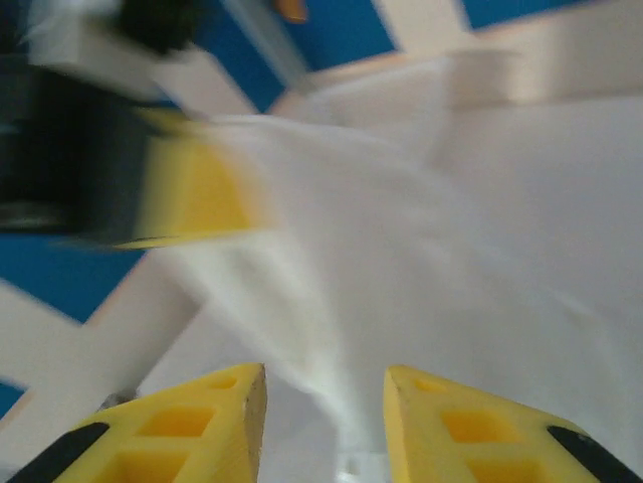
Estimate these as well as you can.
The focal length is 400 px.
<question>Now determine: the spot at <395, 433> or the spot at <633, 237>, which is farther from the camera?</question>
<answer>The spot at <633, 237>.</answer>
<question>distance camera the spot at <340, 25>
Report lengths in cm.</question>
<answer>68.1 centimetres.</answer>
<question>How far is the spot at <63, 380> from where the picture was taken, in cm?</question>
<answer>67.4 centimetres.</answer>
